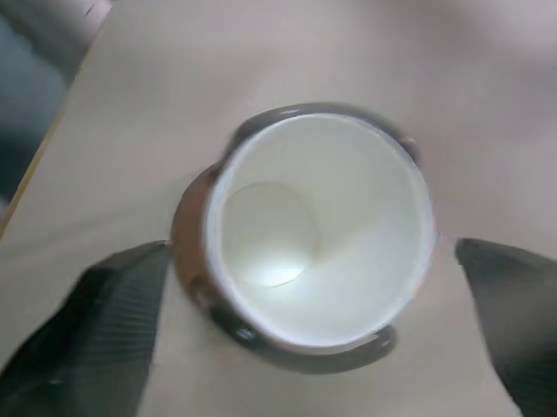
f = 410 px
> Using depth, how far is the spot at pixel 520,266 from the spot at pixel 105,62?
about 23.4 cm
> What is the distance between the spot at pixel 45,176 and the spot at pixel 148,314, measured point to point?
about 17.7 cm
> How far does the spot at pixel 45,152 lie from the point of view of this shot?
about 22.4 cm
